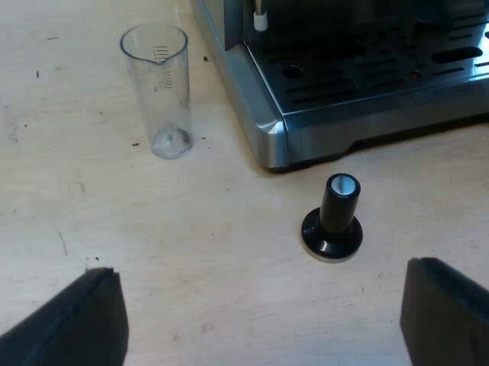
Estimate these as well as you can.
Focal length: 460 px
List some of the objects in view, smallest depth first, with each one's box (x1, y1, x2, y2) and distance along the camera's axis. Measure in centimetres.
- black coffee tamper: [302, 173, 363, 262]; 36.2 cm
- clear plastic measuring cup: [120, 23, 193, 159]; 39.0 cm
- silver espresso machine: [191, 0, 489, 170]; 42.3 cm

